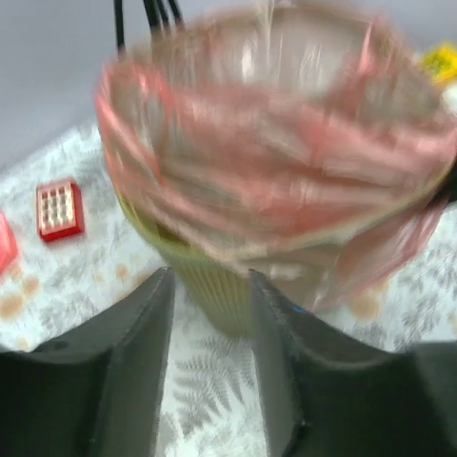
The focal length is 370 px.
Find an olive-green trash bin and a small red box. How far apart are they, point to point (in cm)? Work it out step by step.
Olive-green trash bin: pixel (219, 290), depth ≈ 29.6 cm
Small red box: pixel (59, 197), depth ≈ 59.5 cm
Offset across the image ≈ 27.1 cm
Depth offset = 59.5 − 29.6 = 29.9 cm
Total distance = √(offset across the image² + depth offset²) = √(27.1² + 29.9²) = 40.4 cm
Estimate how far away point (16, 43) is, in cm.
57.9
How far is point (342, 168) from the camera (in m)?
0.264
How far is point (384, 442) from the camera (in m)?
0.040
